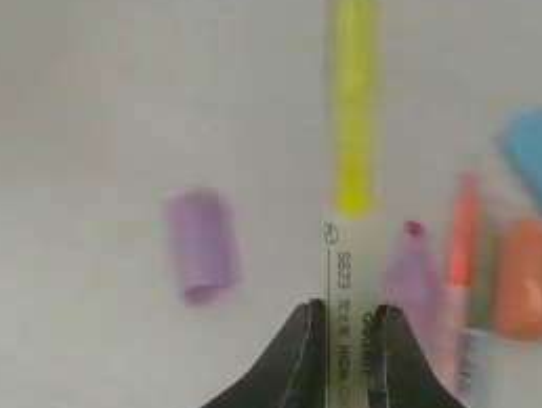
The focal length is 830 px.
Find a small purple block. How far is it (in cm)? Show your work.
Pixel: (202, 219)
Opposite edges: (196, 193), (210, 299)
Apparent size = sqrt((210 - 196)^2 + (299 - 193)^2) = 107 px
True size ≈ 4.6 cm
Depth = focal length * true size / apparent size = 830 * 4.6 / 107 = 35.7 cm
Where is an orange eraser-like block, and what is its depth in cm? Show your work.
Pixel: (528, 274)
Opposite edges: (523, 337), (532, 219)
Apparent size = sqrt((532 - 523)^2 + (337 - 219)^2) = 118 px
True size ≈ 4.4 cm
Depth = focal length * true size / apparent size = 830 * 4.4 / 118 = 30.9 cm
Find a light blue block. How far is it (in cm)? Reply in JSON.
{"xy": [538, 146], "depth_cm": 31.2}
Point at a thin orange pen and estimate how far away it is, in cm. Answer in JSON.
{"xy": [450, 324], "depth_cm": 32.2}
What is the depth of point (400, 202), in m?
0.338
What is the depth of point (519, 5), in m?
0.335
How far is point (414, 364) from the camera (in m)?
0.113
